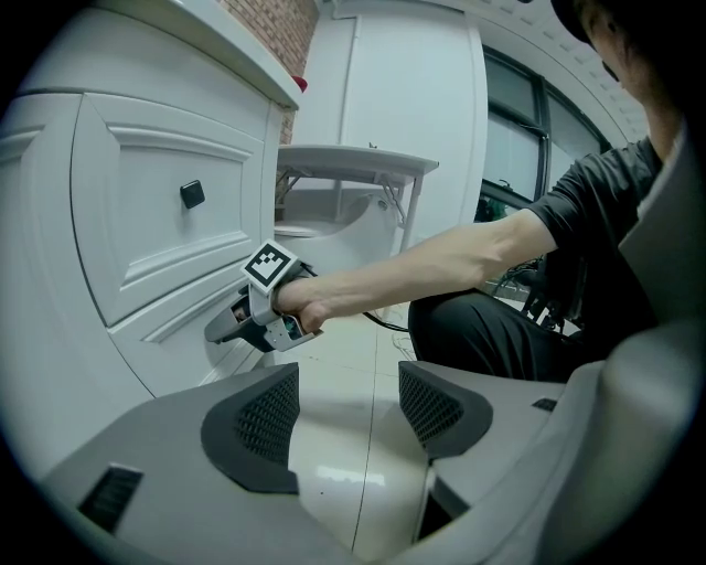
Query: Now determine: the spot at pixel column 258, row 162 or the spot at pixel column 396, row 227, which is farther from the camera?
Result: spot at pixel column 396, row 227
Query: Is the spot at pixel column 302, row 375 farther from the camera than the spot at pixel column 312, row 225? (Y/N)
Result: N
Query: Please compute the straight-line distance between the spot at pixel column 348, row 345 and the spot at pixel column 381, row 233. Report lengths in centimetres. Round it.
Result: 48
Query: The spot at pixel column 381, row 233 — depth? Report lengths in centimetres. Round it.
Result: 66
